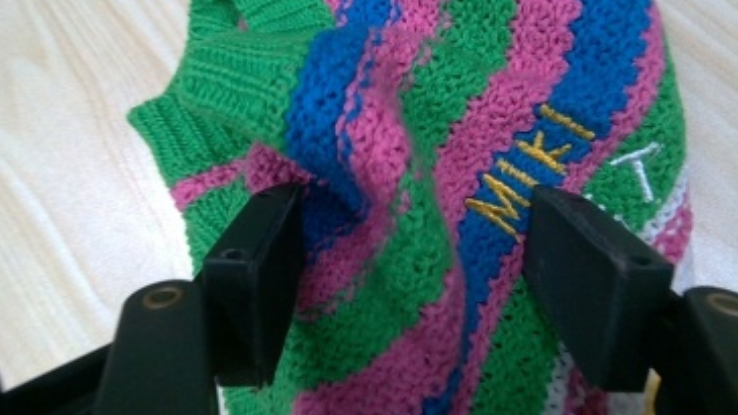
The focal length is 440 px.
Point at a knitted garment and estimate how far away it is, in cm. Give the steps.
Pixel: (421, 75)
Edge pixels: (169, 182), (686, 179)
Size in the image = sqrt((686 - 169)**2 + (182 - 179)**2) = 517 px
Real size ~ 11.5 cm
Depth = focal length * real size / size in the image = 440 * 11.5 / 517 = 9.8 cm
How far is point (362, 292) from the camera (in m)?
0.090
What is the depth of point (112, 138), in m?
0.142
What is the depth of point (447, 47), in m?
0.101
